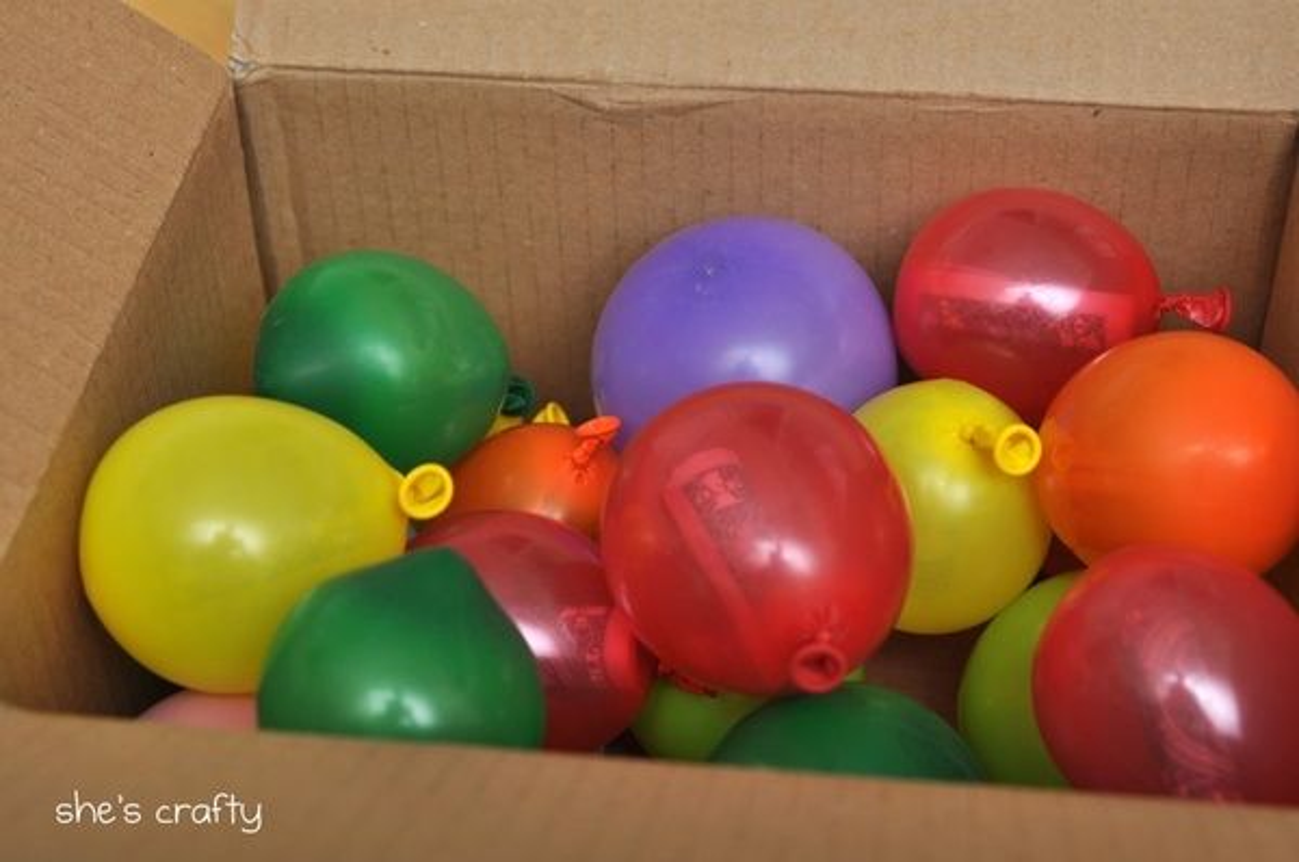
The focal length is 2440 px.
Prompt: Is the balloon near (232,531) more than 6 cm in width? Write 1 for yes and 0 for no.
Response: 1

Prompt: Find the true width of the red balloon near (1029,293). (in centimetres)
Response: 8.0 cm

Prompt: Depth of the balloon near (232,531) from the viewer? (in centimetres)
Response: 73.4 cm

